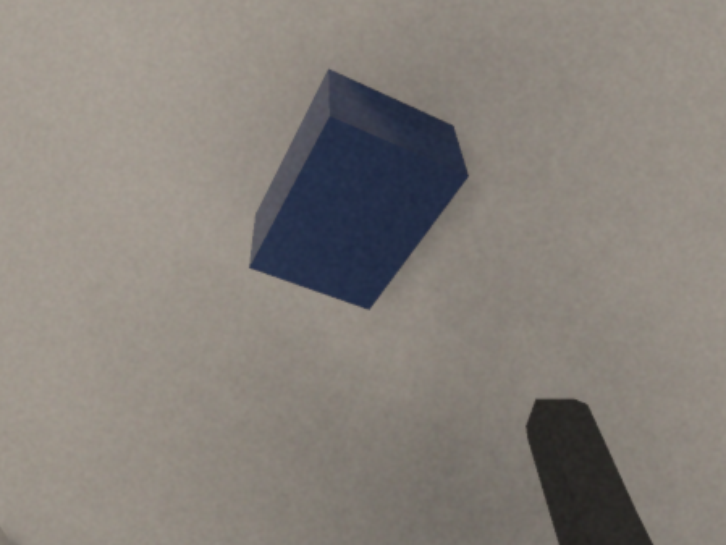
Question: From the camera's viewpoint, is the block near (354, 193) closer in than the spot at (267, 536)?
[A] Yes [B] No
Answer: A

Question: I want to know how far the spot at (709, 196) is from the camera.
[A] 86 millimetres [B] 168 millimetres
Answer: B

Question: How far into the scene is the spot at (303, 33), counting from the camera?
[A] 135 millimetres [B] 70 millimetres
Answer: A

